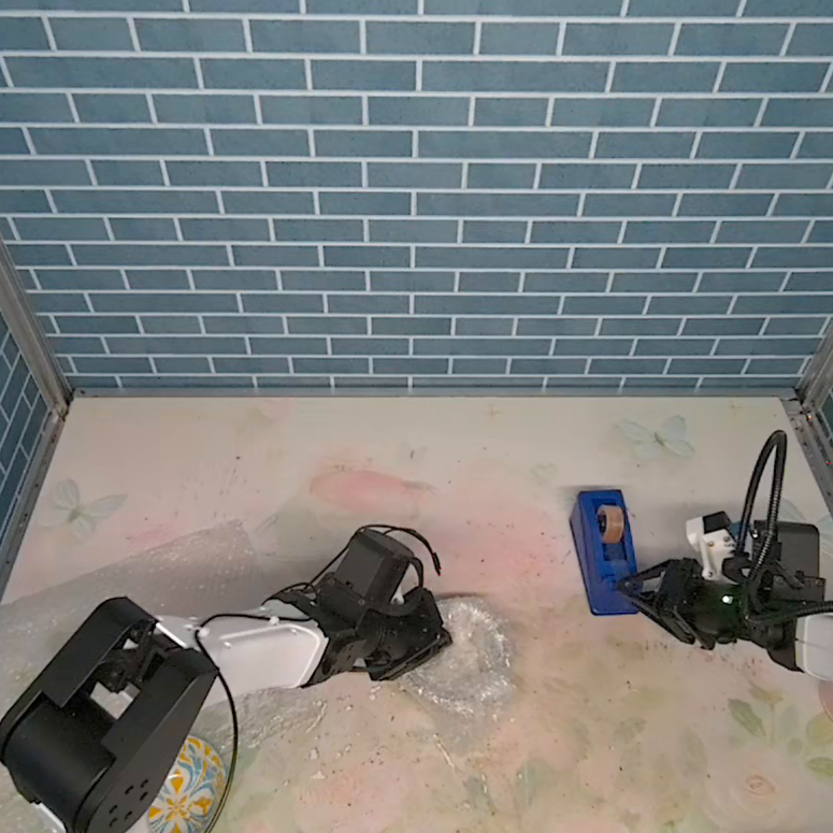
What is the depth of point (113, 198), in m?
1.01
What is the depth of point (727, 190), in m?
1.01
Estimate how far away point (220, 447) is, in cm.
117.6
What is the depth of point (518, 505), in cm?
110.2
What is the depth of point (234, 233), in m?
1.06
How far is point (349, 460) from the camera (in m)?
1.15
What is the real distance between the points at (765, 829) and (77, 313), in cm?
110.1
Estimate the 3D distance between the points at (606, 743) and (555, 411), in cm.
52.3
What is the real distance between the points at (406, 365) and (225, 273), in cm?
30.9
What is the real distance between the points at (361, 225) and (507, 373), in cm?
34.4
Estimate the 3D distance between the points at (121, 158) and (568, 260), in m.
0.59
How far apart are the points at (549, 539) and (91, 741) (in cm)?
70.5
